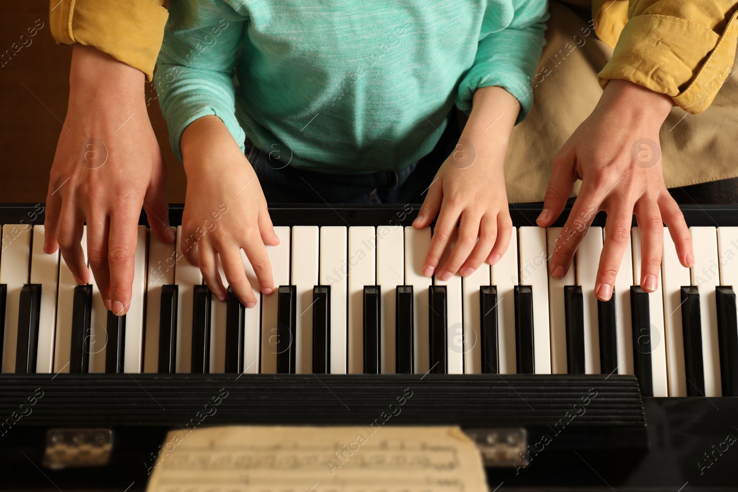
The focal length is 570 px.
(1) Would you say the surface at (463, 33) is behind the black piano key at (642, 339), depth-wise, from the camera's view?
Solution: Yes.
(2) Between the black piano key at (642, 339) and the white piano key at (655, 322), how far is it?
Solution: About 2.0 centimeters.
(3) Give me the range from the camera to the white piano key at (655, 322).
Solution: About 48.5 centimeters.
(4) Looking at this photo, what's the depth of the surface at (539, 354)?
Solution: About 48.0 centimeters.
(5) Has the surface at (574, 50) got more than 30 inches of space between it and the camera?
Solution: No.
